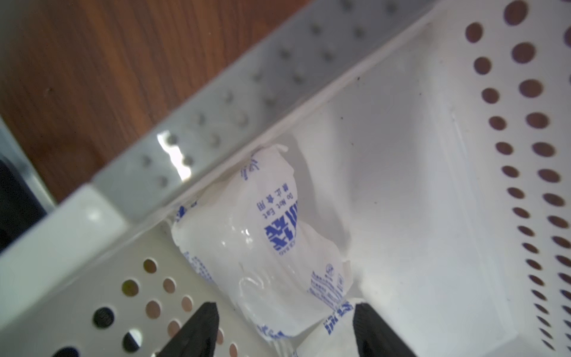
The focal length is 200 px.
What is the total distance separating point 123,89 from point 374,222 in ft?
0.552

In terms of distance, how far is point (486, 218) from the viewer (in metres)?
0.147

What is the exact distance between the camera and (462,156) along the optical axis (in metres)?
0.135

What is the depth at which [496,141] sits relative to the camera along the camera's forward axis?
0.386ft

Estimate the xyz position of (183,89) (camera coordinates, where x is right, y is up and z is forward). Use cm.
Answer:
(-5.5, 5.3, 10.7)

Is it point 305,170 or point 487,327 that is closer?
point 305,170

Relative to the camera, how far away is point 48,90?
10.2 cm

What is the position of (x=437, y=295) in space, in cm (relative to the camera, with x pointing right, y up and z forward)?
(12.7, -7.9, 16.7)

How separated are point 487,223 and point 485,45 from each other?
115mm

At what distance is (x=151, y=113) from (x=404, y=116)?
14.7 centimetres

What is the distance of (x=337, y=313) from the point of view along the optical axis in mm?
148

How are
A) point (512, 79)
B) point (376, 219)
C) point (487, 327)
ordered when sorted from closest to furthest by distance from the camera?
point (512, 79) < point (376, 219) < point (487, 327)

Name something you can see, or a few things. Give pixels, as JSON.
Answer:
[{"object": "ice pack", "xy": [262, 247]}]

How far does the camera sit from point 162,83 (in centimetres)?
10.6

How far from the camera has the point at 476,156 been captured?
0.132 metres

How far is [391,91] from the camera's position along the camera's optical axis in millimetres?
119

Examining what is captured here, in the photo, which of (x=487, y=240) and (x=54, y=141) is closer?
(x=54, y=141)

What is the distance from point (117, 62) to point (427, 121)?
0.177m
